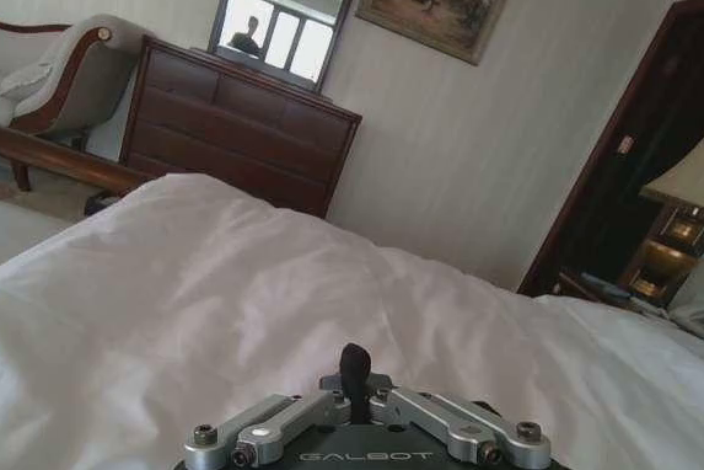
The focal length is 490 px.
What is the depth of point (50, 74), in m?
2.161
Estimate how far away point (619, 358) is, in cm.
108.1
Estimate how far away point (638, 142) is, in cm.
299.8
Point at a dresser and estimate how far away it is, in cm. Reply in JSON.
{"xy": [218, 118], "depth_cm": 249.0}
